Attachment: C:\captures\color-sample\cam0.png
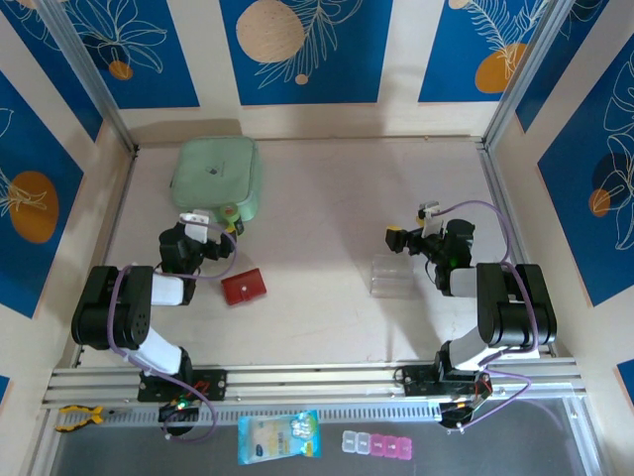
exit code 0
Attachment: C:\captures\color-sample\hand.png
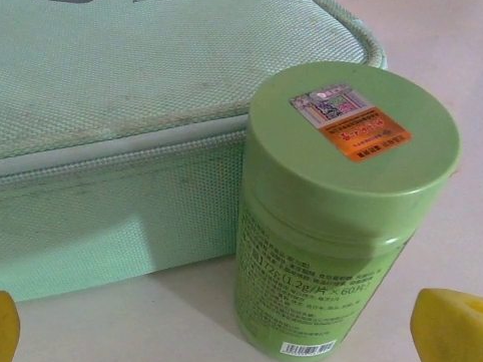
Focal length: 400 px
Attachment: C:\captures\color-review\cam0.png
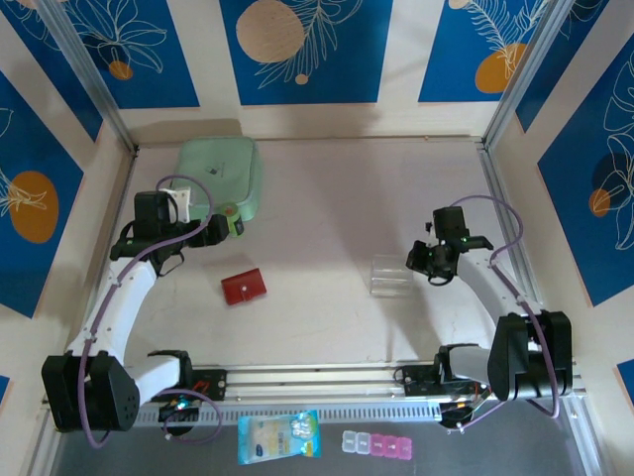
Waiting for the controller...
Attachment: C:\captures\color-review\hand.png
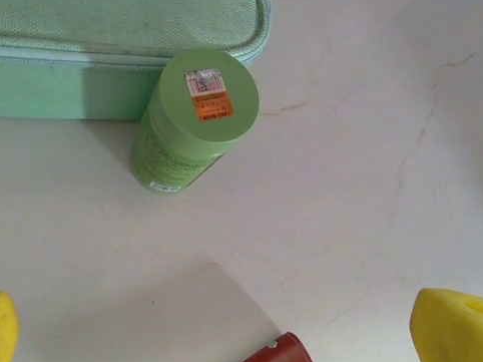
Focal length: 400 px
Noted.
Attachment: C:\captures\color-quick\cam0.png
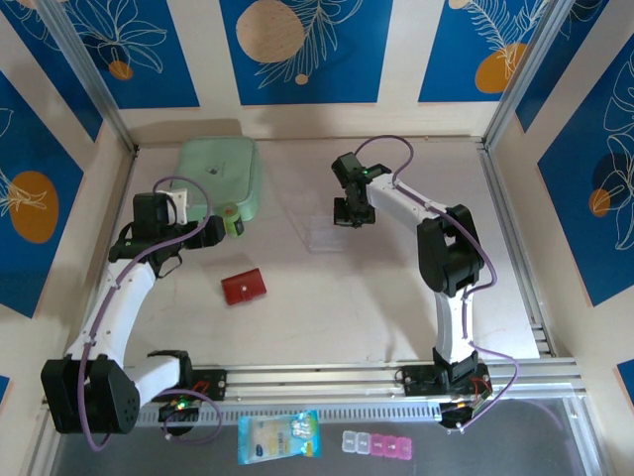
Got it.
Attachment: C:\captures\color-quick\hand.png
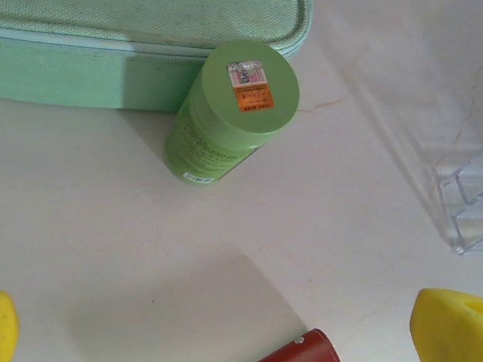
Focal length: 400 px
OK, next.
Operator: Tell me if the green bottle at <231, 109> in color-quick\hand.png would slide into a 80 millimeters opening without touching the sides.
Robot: yes
